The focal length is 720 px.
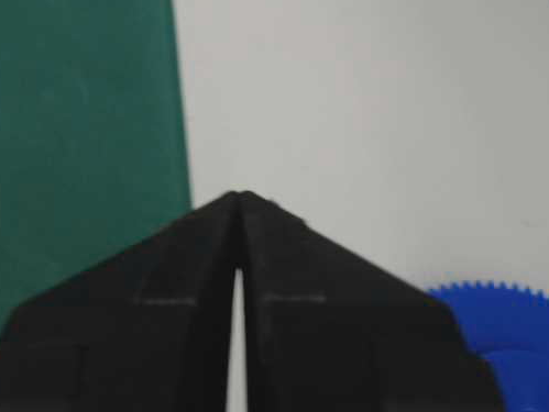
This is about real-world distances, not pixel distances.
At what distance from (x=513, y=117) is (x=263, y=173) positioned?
125 millimetres

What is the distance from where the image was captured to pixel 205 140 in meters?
0.34

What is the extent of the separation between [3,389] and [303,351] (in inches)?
1.20

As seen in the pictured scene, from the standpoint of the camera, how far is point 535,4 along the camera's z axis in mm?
399

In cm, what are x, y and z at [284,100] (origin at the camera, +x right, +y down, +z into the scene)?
(0.5, -5.2, 35.4)

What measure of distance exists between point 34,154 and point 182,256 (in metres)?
0.25

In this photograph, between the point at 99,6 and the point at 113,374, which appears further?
the point at 99,6

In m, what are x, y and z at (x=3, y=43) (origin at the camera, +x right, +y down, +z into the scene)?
(-0.144, -0.087, 0.374)

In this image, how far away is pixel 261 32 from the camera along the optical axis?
1.260ft

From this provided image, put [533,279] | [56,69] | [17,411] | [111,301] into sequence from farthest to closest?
[56,69], [533,279], [111,301], [17,411]

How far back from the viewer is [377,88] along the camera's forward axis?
14.15 inches

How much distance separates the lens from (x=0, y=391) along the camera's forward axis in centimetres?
6.7

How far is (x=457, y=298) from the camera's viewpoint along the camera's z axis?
28.0 centimetres

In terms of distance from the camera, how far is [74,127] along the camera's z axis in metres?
0.34

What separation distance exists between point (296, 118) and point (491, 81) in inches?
3.99

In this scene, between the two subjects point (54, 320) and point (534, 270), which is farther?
point (534, 270)

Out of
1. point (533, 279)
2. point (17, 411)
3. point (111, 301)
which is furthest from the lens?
point (533, 279)

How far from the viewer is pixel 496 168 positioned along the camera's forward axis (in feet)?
1.08

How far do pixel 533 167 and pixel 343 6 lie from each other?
14.0 cm

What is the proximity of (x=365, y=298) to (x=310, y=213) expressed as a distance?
224 mm

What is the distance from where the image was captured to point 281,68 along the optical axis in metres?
0.37

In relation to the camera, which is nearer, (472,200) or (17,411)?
(17,411)

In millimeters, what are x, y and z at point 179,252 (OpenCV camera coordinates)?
(-14, 7, 104)
